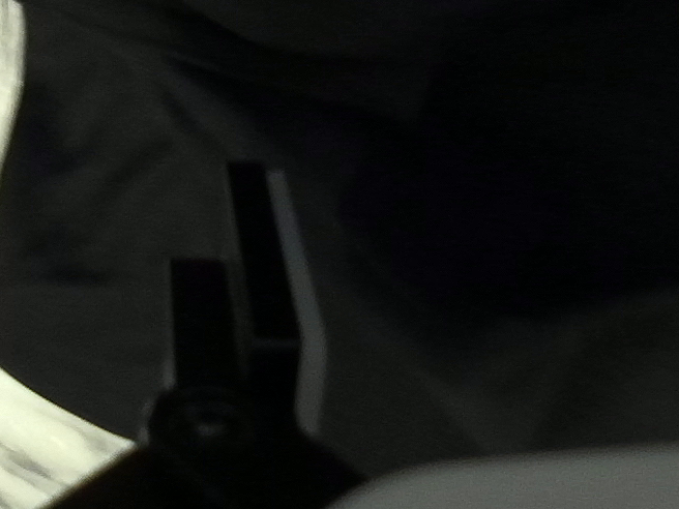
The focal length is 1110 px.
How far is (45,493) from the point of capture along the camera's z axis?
311 mm

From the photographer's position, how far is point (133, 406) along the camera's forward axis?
24.3 cm

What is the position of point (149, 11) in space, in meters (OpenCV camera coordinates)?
(-0.035, -0.045, 0.205)

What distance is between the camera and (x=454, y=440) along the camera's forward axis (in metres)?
0.21

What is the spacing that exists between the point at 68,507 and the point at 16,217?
144mm

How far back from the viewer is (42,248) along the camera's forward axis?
0.23m

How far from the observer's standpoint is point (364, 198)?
0.19 m

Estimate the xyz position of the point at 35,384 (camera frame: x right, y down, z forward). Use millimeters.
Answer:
(-68, 29, 250)

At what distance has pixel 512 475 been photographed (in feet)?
0.28

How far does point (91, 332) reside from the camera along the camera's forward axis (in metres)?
0.24

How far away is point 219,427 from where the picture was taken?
106 mm

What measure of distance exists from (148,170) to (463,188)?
0.217 feet

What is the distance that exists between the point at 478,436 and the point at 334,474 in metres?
0.10

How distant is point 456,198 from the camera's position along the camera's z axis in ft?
0.62

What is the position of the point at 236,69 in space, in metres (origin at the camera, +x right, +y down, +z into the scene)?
(-0.018, -0.032, 0.198)
